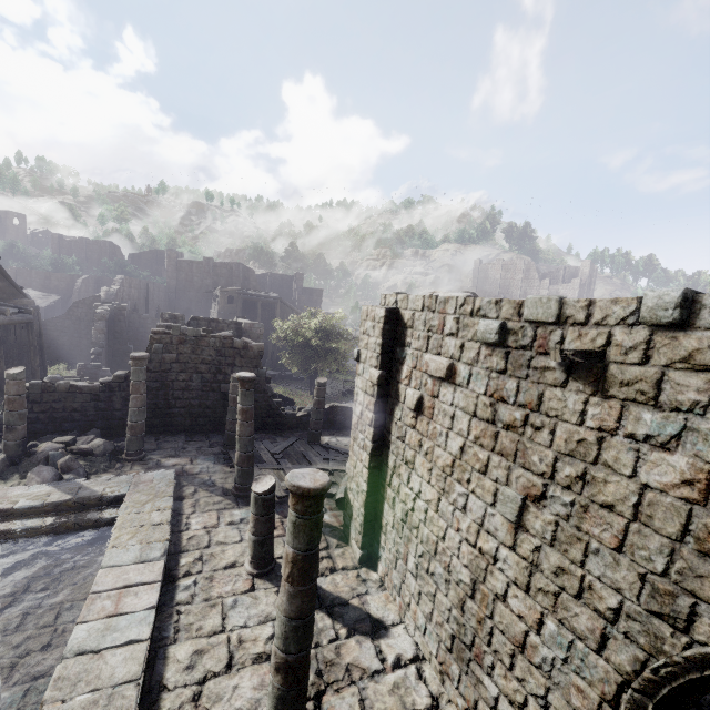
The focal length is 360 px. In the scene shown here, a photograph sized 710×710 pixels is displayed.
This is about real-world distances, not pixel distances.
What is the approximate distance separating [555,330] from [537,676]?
4.60 meters

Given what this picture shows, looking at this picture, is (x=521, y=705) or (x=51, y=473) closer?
(x=521, y=705)

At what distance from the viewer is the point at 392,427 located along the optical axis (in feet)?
27.2

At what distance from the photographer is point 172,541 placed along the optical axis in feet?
29.6

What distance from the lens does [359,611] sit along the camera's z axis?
25.1ft

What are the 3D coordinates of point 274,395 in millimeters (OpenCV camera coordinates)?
(-4128, 2078, 18219)

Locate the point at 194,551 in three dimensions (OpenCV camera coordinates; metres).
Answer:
(-3.96, 4.86, 8.77)

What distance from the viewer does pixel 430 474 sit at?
694cm

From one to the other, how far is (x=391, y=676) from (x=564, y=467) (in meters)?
5.12

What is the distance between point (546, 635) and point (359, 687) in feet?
11.5

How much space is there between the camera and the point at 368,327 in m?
8.81

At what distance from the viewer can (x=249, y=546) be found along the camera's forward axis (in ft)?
27.5

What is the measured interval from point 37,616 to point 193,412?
981 cm

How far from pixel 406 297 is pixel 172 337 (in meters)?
11.9

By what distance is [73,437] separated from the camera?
1276cm

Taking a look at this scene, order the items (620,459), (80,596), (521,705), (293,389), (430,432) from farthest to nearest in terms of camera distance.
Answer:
(293,389), (80,596), (430,432), (521,705), (620,459)

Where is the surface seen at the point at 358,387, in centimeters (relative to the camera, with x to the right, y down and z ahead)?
(10, 86, 930)

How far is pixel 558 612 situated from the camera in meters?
4.49

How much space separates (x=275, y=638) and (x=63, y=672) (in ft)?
11.4

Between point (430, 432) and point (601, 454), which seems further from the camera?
point (430, 432)

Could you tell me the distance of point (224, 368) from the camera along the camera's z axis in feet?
54.6

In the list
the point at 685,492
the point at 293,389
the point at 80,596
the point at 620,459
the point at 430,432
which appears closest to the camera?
the point at 685,492

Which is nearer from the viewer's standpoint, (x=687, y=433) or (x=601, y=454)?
(x=687, y=433)
